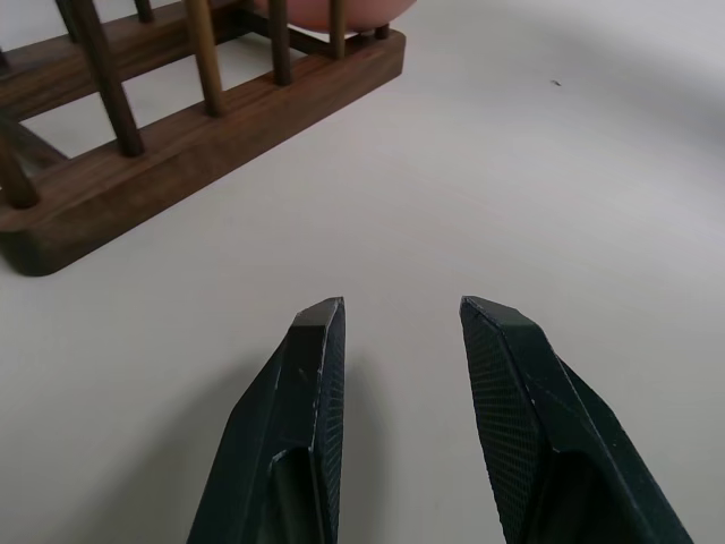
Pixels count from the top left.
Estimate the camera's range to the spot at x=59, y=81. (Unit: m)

0.205 metres.

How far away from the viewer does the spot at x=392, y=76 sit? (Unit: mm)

240 millimetres.

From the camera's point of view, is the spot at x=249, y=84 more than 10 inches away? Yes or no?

No.

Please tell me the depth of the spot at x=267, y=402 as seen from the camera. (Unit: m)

0.068 metres.

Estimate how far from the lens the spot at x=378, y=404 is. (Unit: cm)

11.3 centimetres.

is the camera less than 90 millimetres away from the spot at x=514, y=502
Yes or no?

Yes.

